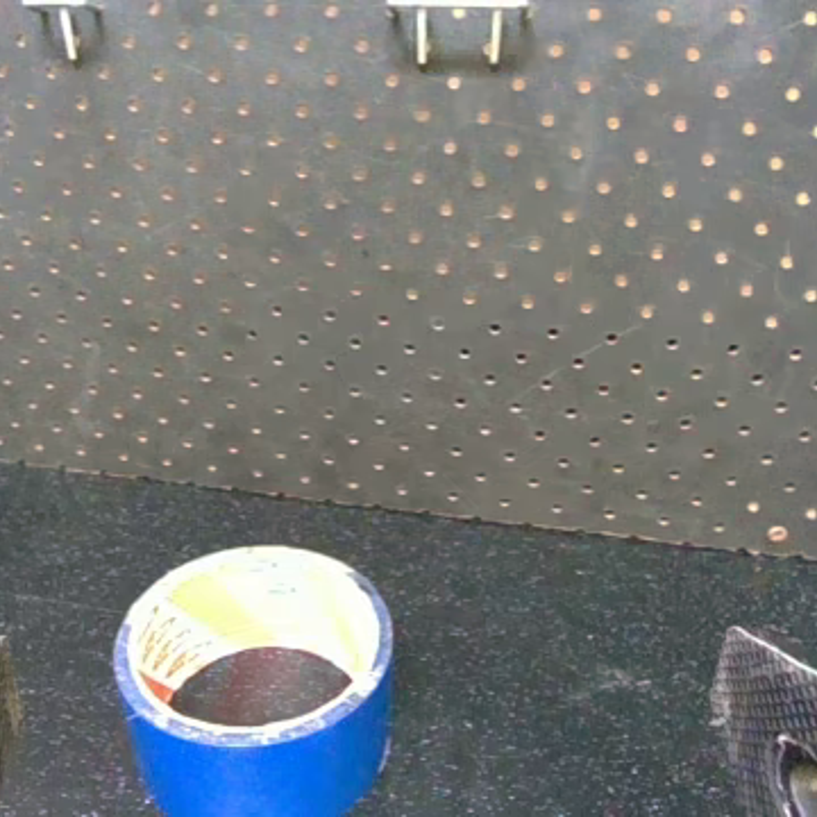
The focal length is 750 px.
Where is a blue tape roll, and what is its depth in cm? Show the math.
Position in the image: (293, 768)
Edges: (119, 681), (391, 681)
Size in the image = 391 − 119 = 272 px
Actual size ≈ 8.7 cm
Depth = focal length × actual size ÷ size in the image = 750 × 8.7 ÷ 272 = 24.0 cm
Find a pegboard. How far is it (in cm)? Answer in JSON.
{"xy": [647, 284], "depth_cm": 31.8}
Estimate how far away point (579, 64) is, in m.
0.288
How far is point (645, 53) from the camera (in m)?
0.282
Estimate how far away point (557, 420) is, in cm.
35.3
